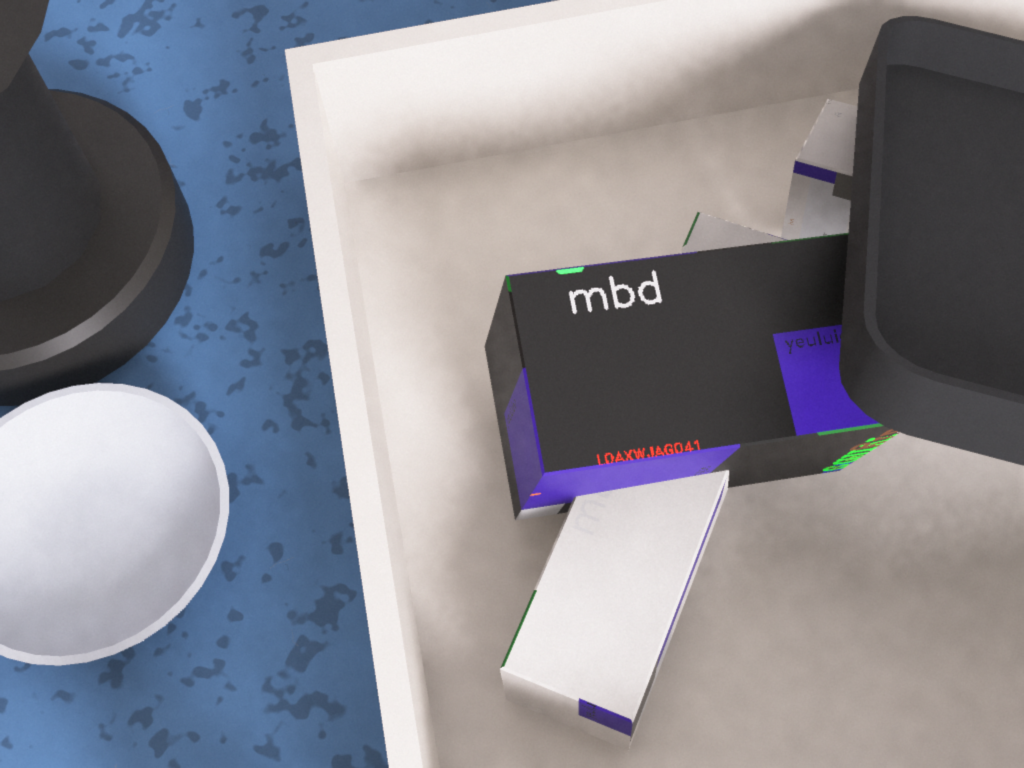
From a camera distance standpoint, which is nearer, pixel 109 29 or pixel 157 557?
pixel 157 557

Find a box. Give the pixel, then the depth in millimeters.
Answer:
(674, 372), 397 millimeters

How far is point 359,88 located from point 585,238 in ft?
0.342

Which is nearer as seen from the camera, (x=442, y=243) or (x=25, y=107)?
(x=25, y=107)

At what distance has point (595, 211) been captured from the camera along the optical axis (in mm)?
524

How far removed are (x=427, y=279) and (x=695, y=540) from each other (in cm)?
16.0

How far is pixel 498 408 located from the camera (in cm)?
45.3

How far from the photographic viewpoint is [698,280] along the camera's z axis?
1.333 feet

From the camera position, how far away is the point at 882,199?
1.396ft

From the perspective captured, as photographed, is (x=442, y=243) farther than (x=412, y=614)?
Yes

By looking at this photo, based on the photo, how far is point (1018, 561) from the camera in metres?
0.451

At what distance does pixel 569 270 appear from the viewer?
1.320 ft

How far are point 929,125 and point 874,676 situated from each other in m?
0.189

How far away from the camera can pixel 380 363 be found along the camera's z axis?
0.498 m

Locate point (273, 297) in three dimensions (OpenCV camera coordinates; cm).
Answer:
(-9.3, -3.4, 51.7)

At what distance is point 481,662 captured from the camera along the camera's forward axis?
0.444 meters

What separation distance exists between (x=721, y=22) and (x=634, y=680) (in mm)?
247

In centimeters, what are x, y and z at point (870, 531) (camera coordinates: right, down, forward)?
(12.4, 5.1, 45.8)
